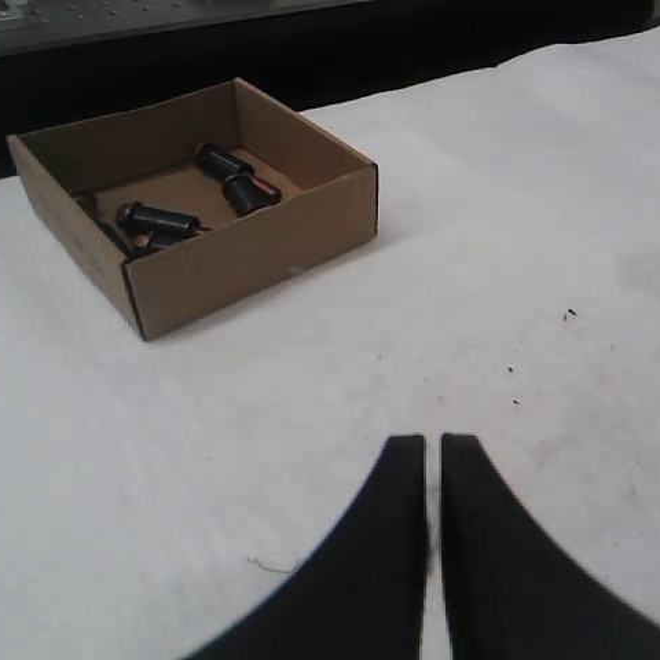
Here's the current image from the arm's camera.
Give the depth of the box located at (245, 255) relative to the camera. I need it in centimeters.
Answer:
around 34.5 centimeters
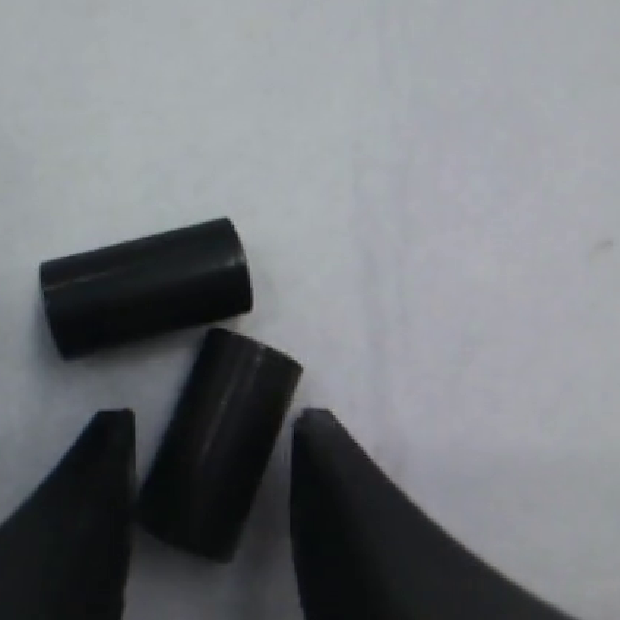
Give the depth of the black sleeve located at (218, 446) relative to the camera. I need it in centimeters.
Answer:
around 11.9 centimeters
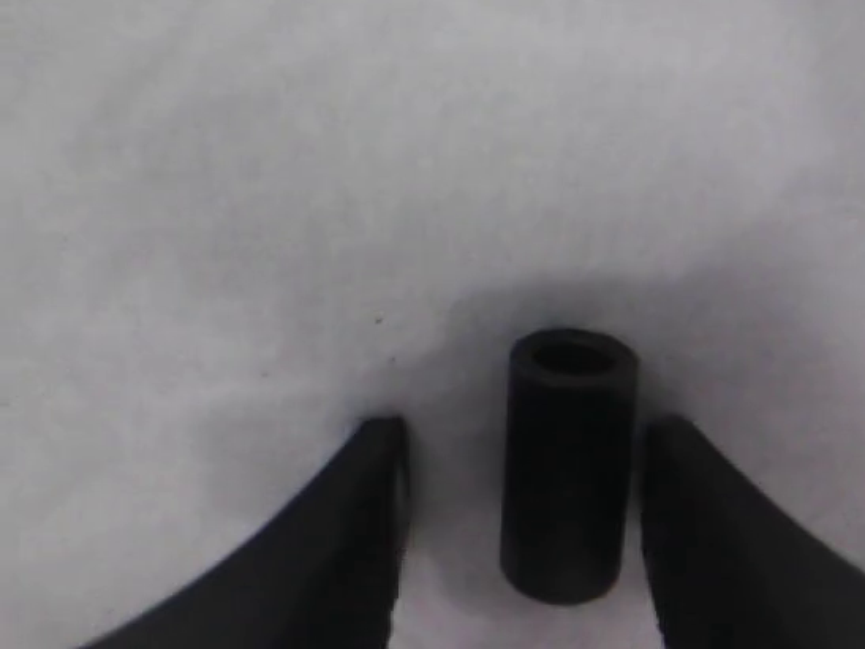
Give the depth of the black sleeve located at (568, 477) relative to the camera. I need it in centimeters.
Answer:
around 10.6 centimeters
